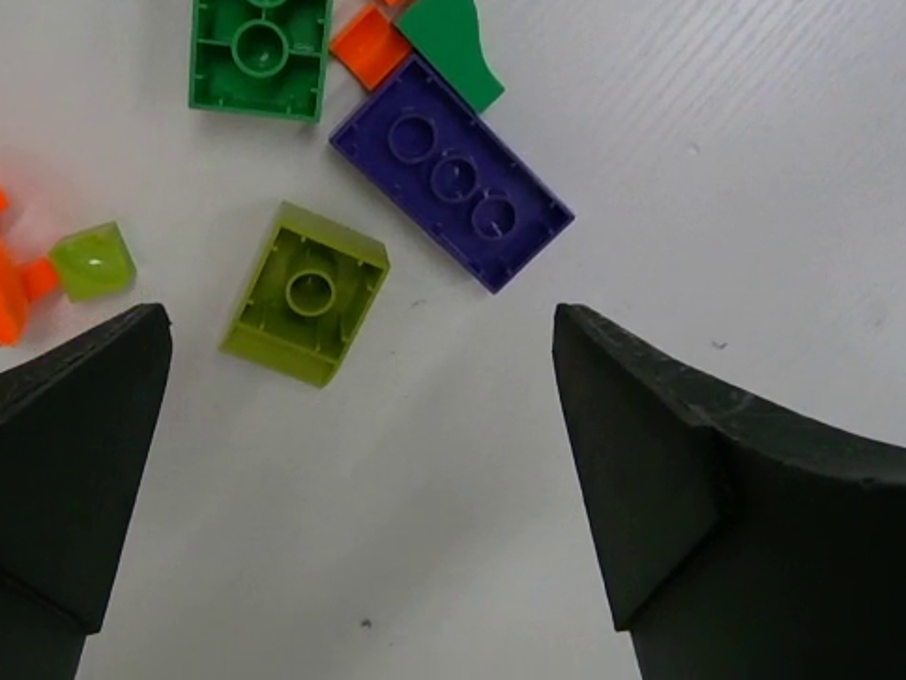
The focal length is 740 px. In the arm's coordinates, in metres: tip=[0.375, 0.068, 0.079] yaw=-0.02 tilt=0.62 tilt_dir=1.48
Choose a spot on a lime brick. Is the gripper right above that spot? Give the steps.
Lime brick: at (307, 289)
Going straight down, the gripper lands at: (354, 255)
Gap right in the picture ≈ -0.013 m
Gap up in the picture ≈ -0.011 m
Picture right, in the arm's axes = (cos(yaw), sin(yaw)) = (cos(-0.02), sin(-0.02)) = (1.000, -0.020)
Picture up, in the arm's axes = (-sin(yaw), cos(yaw)) = (0.020, 1.000)
Move = gap right · picture right + gap up · picture up = -0.013 · (1.000, -0.020) + (-0.011) · (0.020, 1.000) = (-0.013, -0.011) m
New position = tip + move = (0.375, 0.068) + (-0.013, -0.011) = (0.362, 0.057) m
Distance to move = √((-0.013)² + (-0.011)²) = 0.017 m
Lined up (within 0.02 m)? 0.017 < 0.02, so yes
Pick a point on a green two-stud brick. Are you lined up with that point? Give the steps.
Green two-stud brick: at (264, 8)
Going straight down, the gripper lands at: (354, 255)
Gap right in the picture ≈ -0.020 m
Gap up in the picture ≈ 0.062 m
Picture right, in the arm's axes = (cos(yaw), sin(yaw)) = (cos(-0.02), sin(-0.02)) = (1.000, -0.020)
Picture up, in the arm's axes = (-sin(yaw), cos(yaw)) = (0.020, 1.000)
Move = gap right · picture right + gap up · picture up = -0.020 · (1.000, -0.020) + 0.062 · (0.020, 1.000) = (-0.019, 0.062) m
New position = tip + move = (0.375, 0.068) + (-0.019, 0.062) = (0.356, 0.130) m
Distance to move = √((-0.019)² + 0.062²) = 0.065 m
Lined up (within 0.02 m)? 0.065 ≥ 0.02, so no
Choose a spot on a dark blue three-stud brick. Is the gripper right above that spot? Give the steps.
Dark blue three-stud brick: at (452, 177)
Going straight down, the gripper lands at: (354, 255)
Gap right in the picture ≈ 0.028 m
Gap up in the picture ≈ 0.019 m
Picture right, in the arm's axes = (cos(yaw), sin(yaw)) = (cos(-0.02), sin(-0.02)) = (1.000, -0.020)
Picture up, in the arm's axes = (-sin(yaw), cos(yaw)) = (0.020, 1.000)
Move = gap right · picture right + gap up · picture up = 0.028 · (1.000, -0.020) + 0.019 · (0.020, 1.000) = (0.028, 0.018) m
New position = tip + move = (0.375, 0.068) + (0.028, 0.018) = (0.403, 0.086) m
Distance to move = √(0.028² + 0.018²) = 0.033 m
Lined up (within 0.02 m)? 0.033 ≥ 0.02, so no
